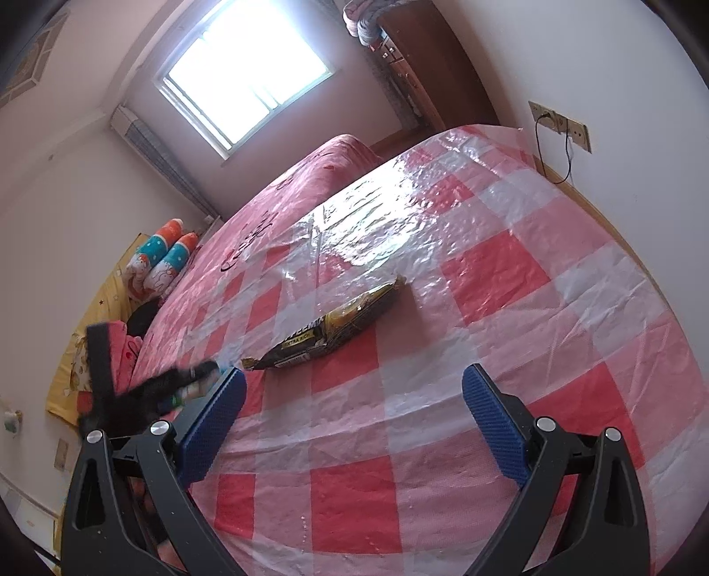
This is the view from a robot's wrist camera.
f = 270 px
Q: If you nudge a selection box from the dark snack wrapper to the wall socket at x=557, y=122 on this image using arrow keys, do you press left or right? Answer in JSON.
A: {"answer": "right"}
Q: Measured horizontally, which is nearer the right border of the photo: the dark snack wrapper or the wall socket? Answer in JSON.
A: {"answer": "the wall socket"}
